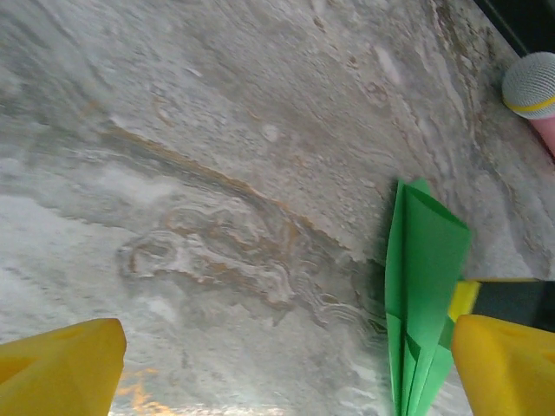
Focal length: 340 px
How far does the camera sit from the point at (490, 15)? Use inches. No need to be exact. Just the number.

12

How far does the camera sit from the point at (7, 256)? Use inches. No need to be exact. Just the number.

6

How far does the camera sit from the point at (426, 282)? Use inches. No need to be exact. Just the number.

9

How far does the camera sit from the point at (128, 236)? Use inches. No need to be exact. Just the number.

7

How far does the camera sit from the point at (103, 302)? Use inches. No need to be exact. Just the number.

6

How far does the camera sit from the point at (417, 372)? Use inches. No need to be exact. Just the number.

10

